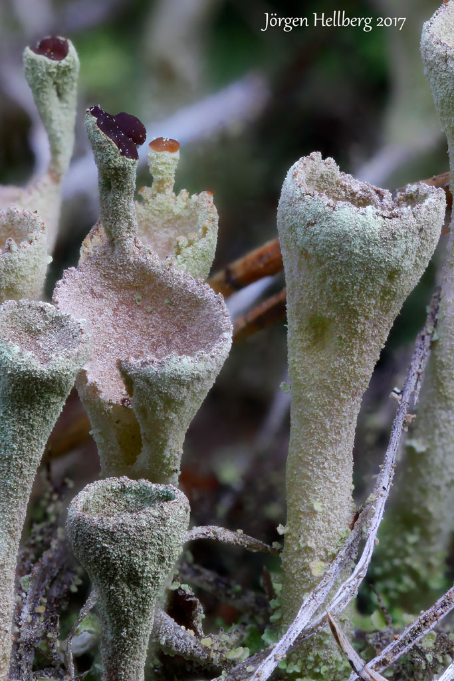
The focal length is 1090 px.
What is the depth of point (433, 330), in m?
0.051
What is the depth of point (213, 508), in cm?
6.4
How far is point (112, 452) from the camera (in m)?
0.047
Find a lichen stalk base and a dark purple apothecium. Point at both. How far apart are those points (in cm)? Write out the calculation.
Lichen stalk base: at (339, 345), depth ≈ 4.5 cm
Dark purple apothecium: at (121, 130), depth ≈ 4.5 cm
Gap in the image plane ≈ 1.3 cm
Depth gap = 4.5 − 4.5 = 0.0 cm
Total distance = √(gap in the image plane² + depth gap²) = √(1.3² + 0.0²) = 1.3 cm
